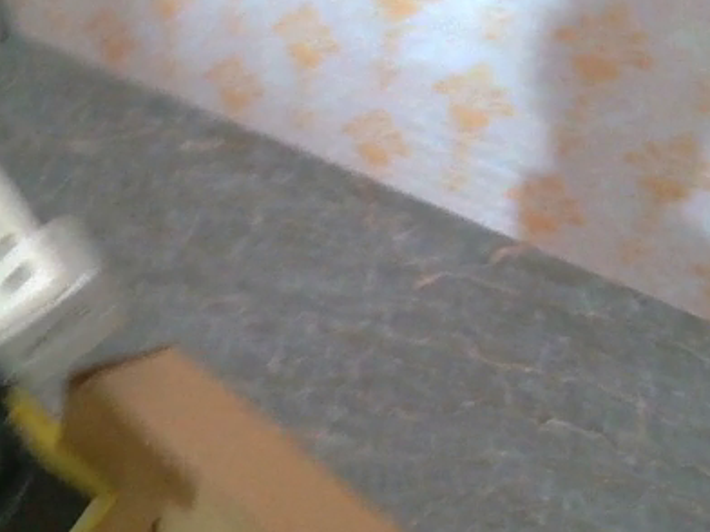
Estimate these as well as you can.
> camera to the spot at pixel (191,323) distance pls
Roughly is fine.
around 46 centimetres
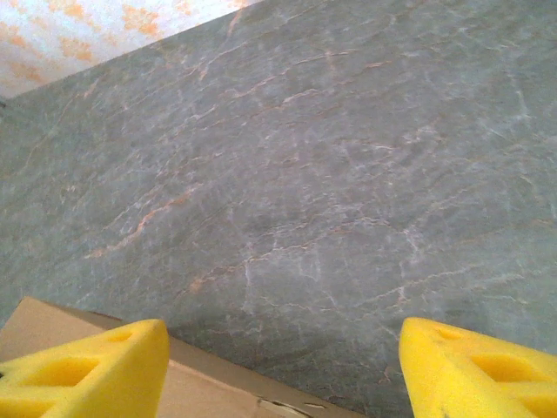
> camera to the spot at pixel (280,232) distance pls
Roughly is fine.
around 31 centimetres
